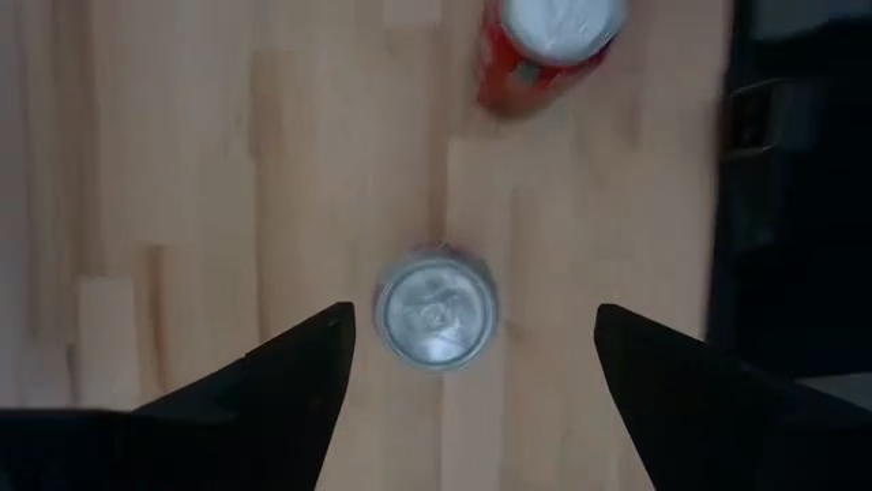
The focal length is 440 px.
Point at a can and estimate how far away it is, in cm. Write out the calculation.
Location: (433, 302)
Endpoints: (388, 345), (490, 272)
Size in the image = sqrt((490 - 388)^2 + (345 - 272)^2) = 125 px
Real size: about 5.9 cm
Distance = focal length * real size / size in the image = 440 * 5.9 / 125 = 20.8 cm
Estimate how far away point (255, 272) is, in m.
0.324
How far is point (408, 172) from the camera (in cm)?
31.7
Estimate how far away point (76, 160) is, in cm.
31.3
